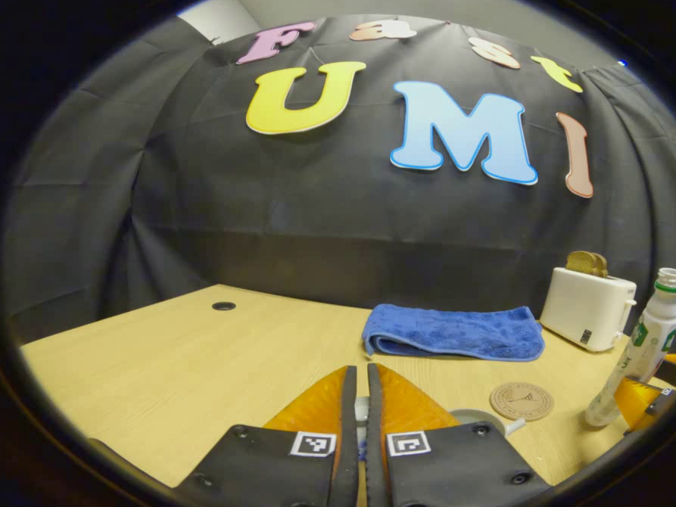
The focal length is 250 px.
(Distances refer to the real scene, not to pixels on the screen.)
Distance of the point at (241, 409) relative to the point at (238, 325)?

About 28.1 centimeters.

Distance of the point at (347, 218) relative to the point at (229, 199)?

About 37.1 centimeters.

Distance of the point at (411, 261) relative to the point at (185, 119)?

About 97.8 centimeters.

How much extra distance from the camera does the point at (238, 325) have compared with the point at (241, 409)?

About 26.1 centimeters.

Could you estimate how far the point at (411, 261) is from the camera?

About 60.9 centimeters.

